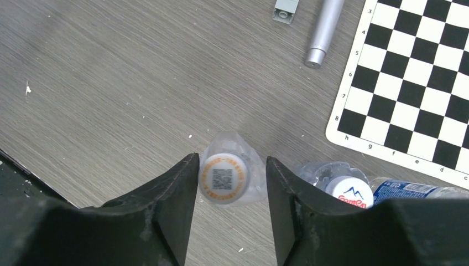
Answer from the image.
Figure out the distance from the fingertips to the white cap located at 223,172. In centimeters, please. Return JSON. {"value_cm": 1.3}
